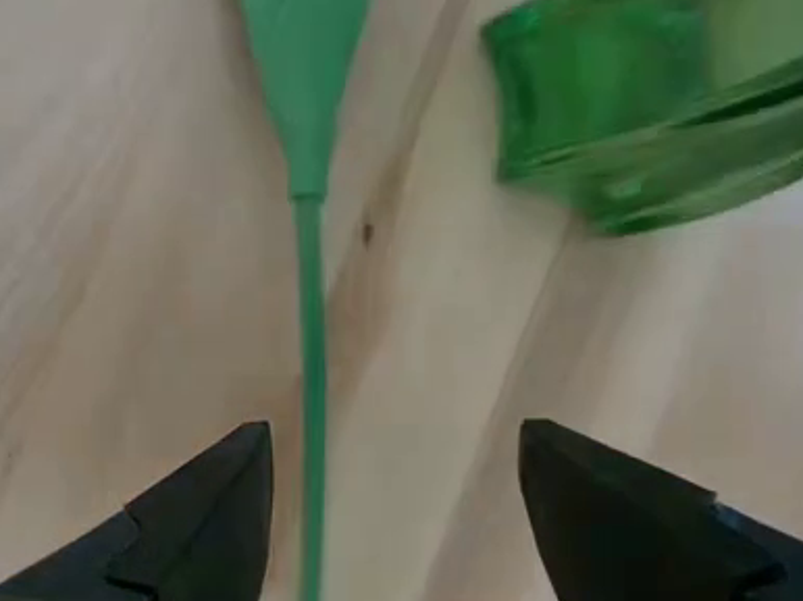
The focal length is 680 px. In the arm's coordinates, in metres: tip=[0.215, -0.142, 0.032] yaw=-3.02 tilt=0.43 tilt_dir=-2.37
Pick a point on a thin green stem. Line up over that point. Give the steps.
Thin green stem: pixel (311, 375)
Where the gripper would land: (317, 413)
Gap right in the image ≈ -0.001 m
Gap up in the image ≈ 0.008 m
Image right, in the arm's axes = (cos(yaw), sin(yaw)) = (cos(-3.02), sin(-3.02)) = (-0.993, -0.121)
Image up, in the arm's axes = (-sin(yaw), cos(yaw)) = (0.121, -0.993)
Move = gap right × image right + gap up × image up = -0.001 × (-0.993, -0.121) + 0.008 × (0.121, -0.993) = (0.002, -0.008) m
Target = tip + move = (0.215, -0.142) + (0.002, -0.008) = (0.217, -0.150) m
Length of the move = √(0.002² + (-0.008)²) = 0.008 m
Already lined up (within 0.02 m)? 0.008 < 0.02, so yes
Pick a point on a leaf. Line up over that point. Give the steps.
Leaf: pixel (304, 42)
Where the gripper would land: (317, 413)
Gap right in the image ≈ -0.005 m
Gap up in the image ≈ 0.072 m
Image right, in the arm's axes = (cos(yaw), sin(yaw)) = (cos(-3.02), sin(-3.02)) = (-0.993, -0.121)
Image up, in the arm's axes = (-sin(yaw), cos(yaw)) = (0.121, -0.993)
Move = gap right × image right + gap up × image up = -0.005 × (-0.993, -0.121) + 0.072 × (0.121, -0.993) = (0.014, -0.071) m
Target = tip + move = (0.215, -0.142) + (0.014, -0.071) = (0.229, -0.213) m
Length of the move = √(0.014² + (-0.071)²) = 0.072 m
Already lined up (within 0.02 m)? 0.072 ≥ 0.02, so no
